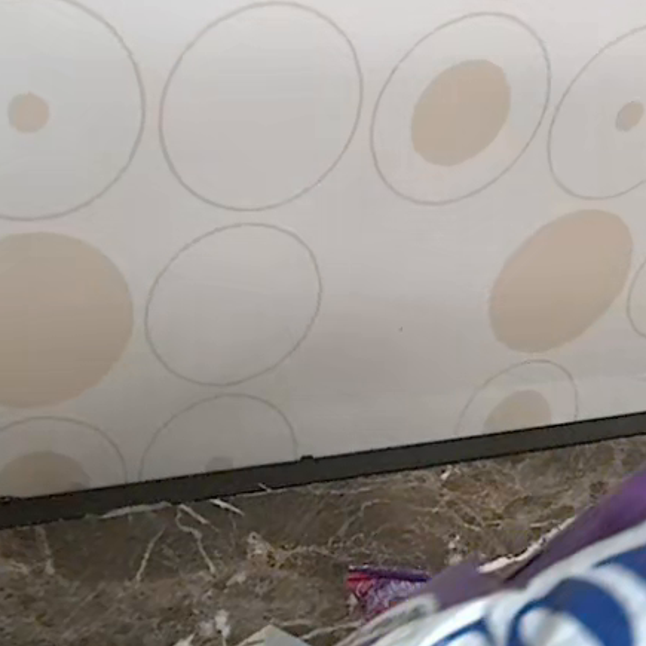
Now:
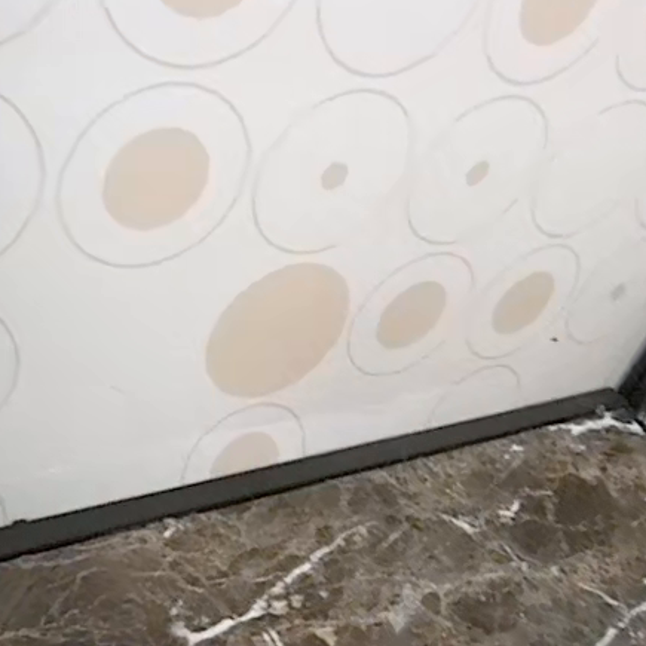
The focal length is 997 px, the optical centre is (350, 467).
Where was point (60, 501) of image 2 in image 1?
[343, 442]
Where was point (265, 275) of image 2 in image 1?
[553, 220]
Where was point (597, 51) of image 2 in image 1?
out of view
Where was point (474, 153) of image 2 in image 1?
out of view
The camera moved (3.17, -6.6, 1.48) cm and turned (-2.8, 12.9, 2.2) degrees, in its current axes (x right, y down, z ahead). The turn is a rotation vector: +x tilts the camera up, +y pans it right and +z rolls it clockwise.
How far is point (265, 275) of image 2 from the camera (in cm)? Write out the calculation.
Match in image 1: (553, 220)
Lens distortion: small, but non-square pixels can throw off triangulation
Depth by eye ≈ 60.0 cm
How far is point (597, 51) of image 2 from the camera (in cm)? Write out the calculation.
Match in image 1: out of view, so can't triangulate
Depth by eye ≈ 61.0 cm
